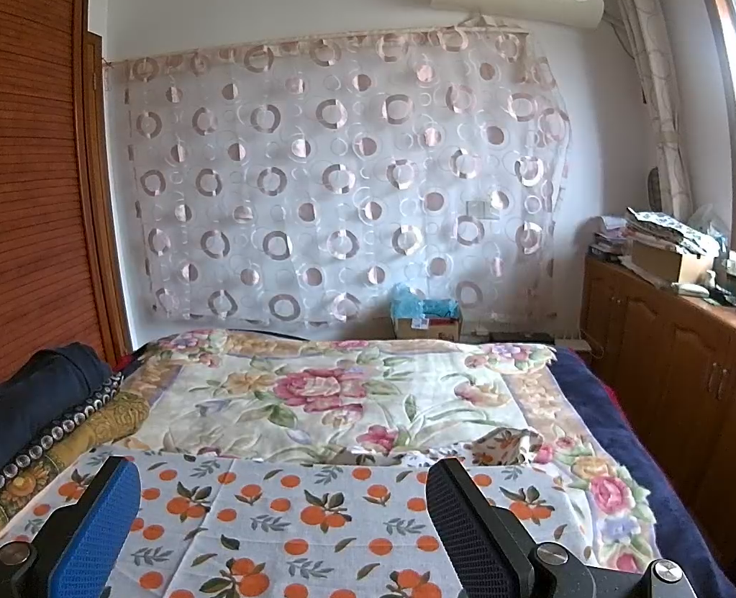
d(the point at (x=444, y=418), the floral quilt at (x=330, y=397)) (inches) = 12
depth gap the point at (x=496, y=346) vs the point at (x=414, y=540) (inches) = 44
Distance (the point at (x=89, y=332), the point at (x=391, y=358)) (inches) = 37
